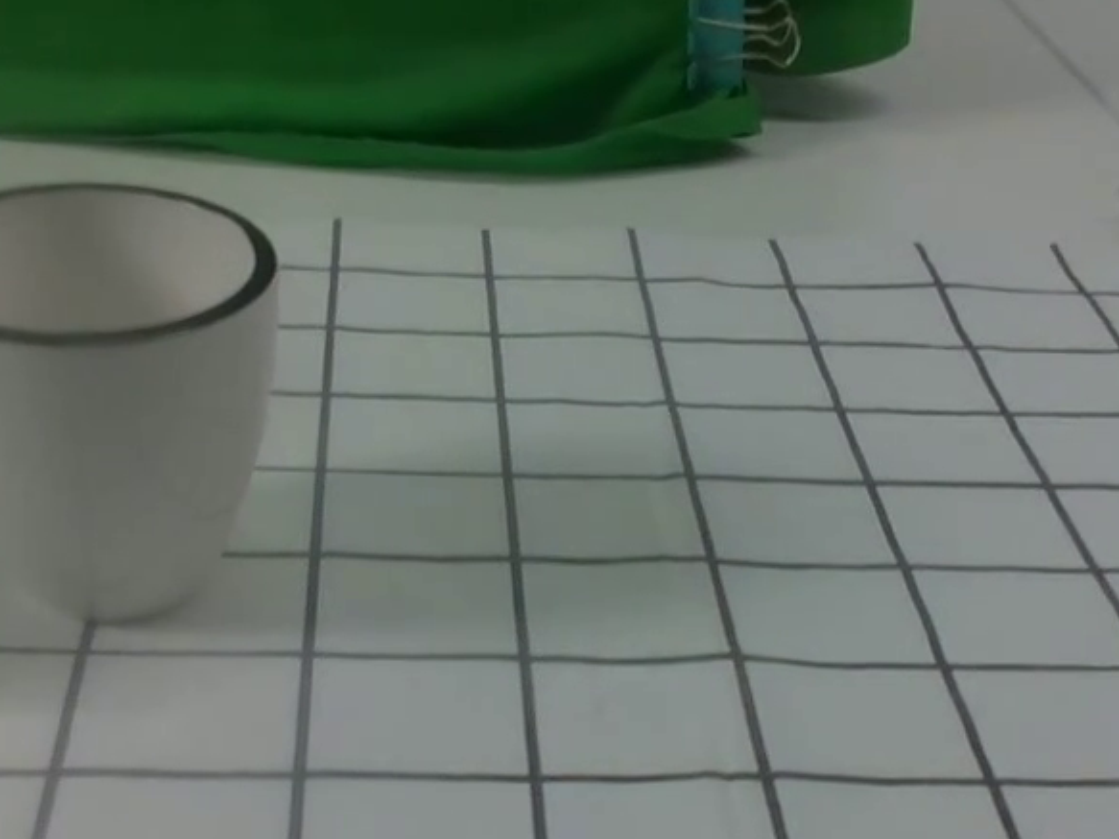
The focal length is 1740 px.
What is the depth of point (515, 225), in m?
0.575
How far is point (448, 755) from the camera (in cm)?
35.9
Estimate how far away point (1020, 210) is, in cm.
61.8
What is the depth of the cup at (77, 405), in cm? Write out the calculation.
Physical size ≈ 9.3 cm
Edge pixels: (77, 185), (77, 615)
Size in the image = 615 - 185 = 430 px
Depth = focal length × physical size / size in the image = 1740 × 9.3 / 430 = 37.6 cm
